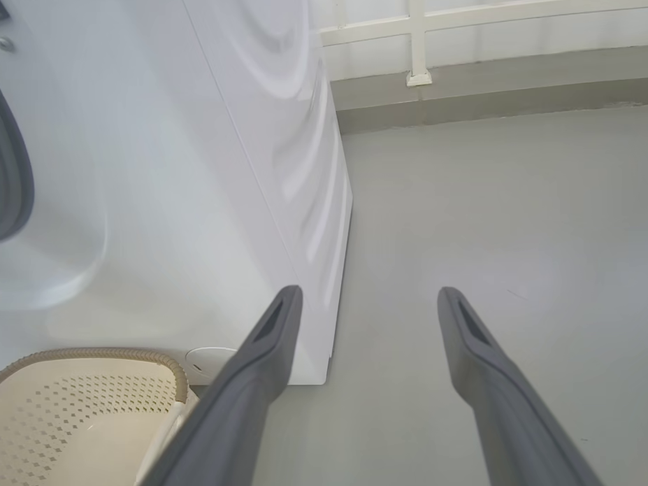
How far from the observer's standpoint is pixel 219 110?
239 millimetres

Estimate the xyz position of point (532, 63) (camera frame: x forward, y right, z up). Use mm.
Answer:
(858, 566, 490)

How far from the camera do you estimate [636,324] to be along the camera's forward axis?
405mm

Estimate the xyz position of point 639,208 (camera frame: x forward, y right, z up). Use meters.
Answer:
(0.533, 0.555, 0.060)

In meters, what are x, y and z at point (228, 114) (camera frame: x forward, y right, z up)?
(0.249, -0.067, 0.091)

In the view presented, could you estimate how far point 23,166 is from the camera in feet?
0.879

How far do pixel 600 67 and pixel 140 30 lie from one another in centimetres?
104.6

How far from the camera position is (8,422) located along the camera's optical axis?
44.1 centimetres

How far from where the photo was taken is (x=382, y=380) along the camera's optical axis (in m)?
0.441

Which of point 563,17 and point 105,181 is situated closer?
point 105,181

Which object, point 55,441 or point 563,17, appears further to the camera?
point 563,17

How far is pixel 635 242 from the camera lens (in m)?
0.492

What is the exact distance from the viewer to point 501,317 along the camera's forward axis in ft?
1.520

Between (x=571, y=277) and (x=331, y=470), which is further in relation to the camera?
(x=571, y=277)

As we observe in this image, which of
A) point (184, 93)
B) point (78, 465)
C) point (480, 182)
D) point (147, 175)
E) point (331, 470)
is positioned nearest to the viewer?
point (184, 93)

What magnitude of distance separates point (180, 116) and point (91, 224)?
15.5 centimetres

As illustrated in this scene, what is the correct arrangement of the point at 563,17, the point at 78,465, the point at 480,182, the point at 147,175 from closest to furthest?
the point at 147,175 < the point at 78,465 < the point at 480,182 < the point at 563,17

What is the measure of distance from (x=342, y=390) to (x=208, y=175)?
339 millimetres

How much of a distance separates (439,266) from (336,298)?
0.180 meters

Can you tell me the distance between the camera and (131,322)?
0.372 m

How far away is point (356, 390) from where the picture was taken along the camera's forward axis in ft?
1.448

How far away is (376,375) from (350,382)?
36 mm

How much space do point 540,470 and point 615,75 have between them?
1055mm
